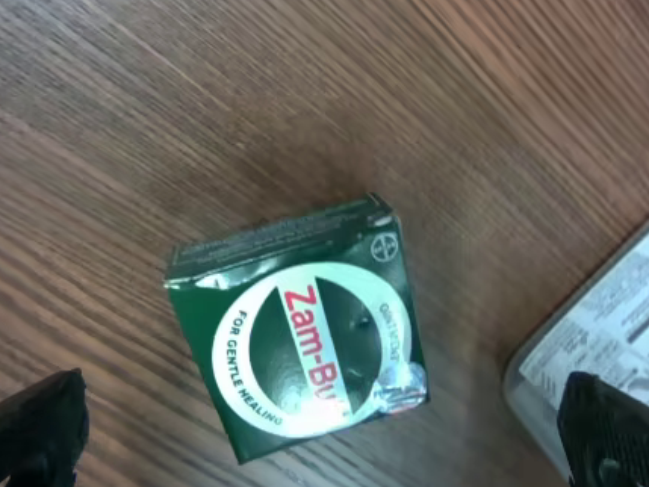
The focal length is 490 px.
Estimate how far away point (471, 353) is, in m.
0.177
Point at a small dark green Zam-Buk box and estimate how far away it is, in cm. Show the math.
Position in the image: (292, 298)
Opposite edges: (195, 359), (410, 295)
Size in the image = √((410 - 195)² + (359 - 295)²) = 224 px
Actual size ≈ 6.0 cm
Depth = focal length · actual size / size in the image = 490 · 6.0 / 224 = 13.1 cm
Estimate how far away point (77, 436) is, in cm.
9.3
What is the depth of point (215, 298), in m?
0.124
